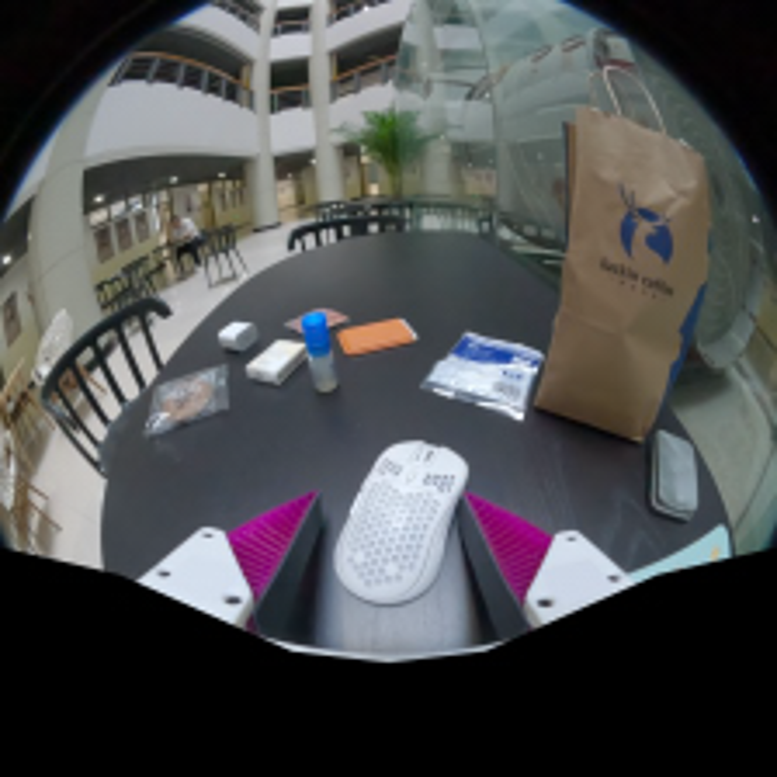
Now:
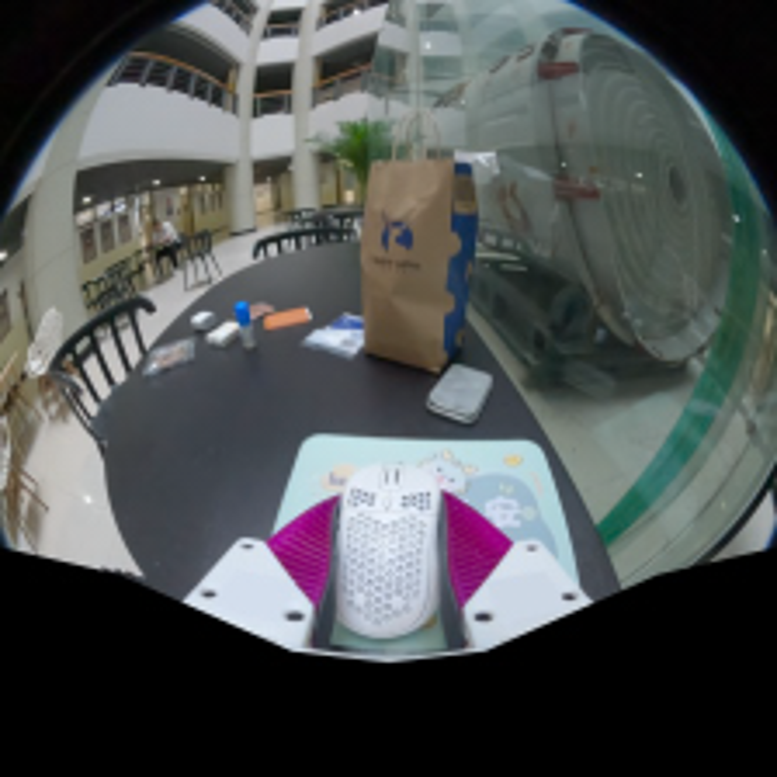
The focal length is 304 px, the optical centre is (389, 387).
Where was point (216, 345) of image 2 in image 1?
[265, 380]
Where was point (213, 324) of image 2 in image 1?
[253, 342]
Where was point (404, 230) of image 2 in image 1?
[660, 229]
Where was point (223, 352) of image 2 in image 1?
[278, 392]
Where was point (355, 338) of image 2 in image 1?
[513, 380]
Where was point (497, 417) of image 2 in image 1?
[701, 503]
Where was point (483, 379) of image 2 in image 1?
[688, 452]
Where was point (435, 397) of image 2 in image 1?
[661, 490]
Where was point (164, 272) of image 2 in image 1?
[186, 269]
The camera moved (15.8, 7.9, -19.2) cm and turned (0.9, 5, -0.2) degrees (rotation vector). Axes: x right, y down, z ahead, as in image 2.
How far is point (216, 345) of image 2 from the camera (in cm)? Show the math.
Match in image 1: (265, 380)
Lens distortion: too large to triangulate
Estimated depth: about 51.1 cm
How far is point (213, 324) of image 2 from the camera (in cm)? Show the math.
Match in image 1: (253, 342)
Lens distortion: too large to triangulate
Estimated depth: about 59.3 cm
